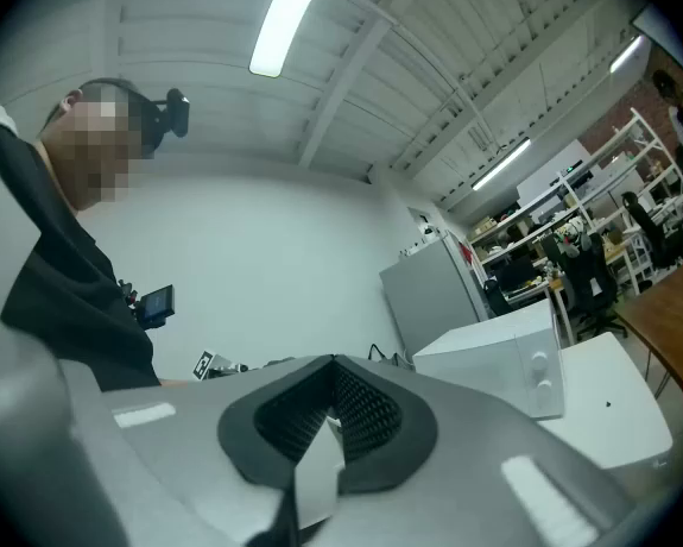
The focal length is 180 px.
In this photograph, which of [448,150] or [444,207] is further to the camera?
[444,207]

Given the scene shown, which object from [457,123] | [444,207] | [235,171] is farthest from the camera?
[444,207]

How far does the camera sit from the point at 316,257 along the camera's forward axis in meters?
1.198

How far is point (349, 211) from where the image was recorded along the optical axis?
1.588 m

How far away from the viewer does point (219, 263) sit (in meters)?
0.871

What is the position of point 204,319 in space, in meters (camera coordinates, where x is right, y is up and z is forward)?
(-0.655, -0.224, 0.730)

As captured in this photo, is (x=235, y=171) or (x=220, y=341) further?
(x=235, y=171)

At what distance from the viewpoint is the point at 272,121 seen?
46.14 inches

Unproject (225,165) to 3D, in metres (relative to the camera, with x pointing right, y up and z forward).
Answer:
(-0.923, 0.848, 1.142)

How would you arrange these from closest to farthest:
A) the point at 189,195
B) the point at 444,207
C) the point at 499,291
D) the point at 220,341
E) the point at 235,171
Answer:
the point at 220,341
the point at 189,195
the point at 235,171
the point at 499,291
the point at 444,207

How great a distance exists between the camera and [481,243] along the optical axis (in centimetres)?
273.1

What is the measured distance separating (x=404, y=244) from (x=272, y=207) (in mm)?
1259

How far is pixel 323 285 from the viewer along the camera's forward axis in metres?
1.131

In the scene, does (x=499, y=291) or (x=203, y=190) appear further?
(x=499, y=291)

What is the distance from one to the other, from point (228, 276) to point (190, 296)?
222 mm

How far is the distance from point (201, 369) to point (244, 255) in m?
0.828

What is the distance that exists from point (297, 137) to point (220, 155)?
0.703 meters

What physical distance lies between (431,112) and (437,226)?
4.222 ft

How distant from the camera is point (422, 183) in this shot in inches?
99.08

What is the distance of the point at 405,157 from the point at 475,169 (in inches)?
63.77

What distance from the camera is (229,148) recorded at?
1.236 metres

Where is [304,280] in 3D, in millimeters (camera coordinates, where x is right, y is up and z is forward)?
(-225, -40, 1084)

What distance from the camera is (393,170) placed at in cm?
206.3
